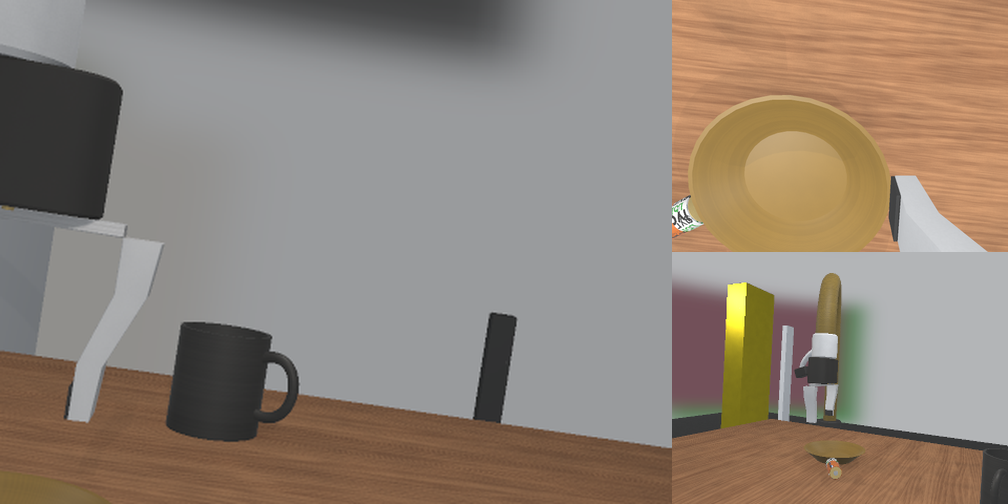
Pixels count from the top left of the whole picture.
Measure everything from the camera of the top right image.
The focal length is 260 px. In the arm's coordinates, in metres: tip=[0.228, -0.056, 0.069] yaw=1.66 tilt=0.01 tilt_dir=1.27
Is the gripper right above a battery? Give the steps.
Battery: at (672, 223)
Going straight down, the gripper lands at: (803, 129)
Gap right in the image ~ -0.100 m
Gap up in the image ~ -0.068 m
Image right, in the arm's axes = (cos(yaw), sin(yaw)) = (cos(1.66), sin(1.66)) = (-0.089, 0.996)
Image up, in the arm's axes = (-sin(yaw), cos(yaw)) = (-0.996, -0.089)
Move = gap right * image right + gap up * image up = -0.100 * (-0.089, 0.996) + (-0.068) * (-0.996, -0.089) = (0.077, -0.094) m
Target = tip + move = (0.228, -0.056) + (0.077, -0.094) = (0.305, -0.150) m
Distance to move = sqrt(0.077**2 + (-0.094)**2) = 0.122 m
Lined up (within 0.02 m)? 0.122 >= 0.02, so no
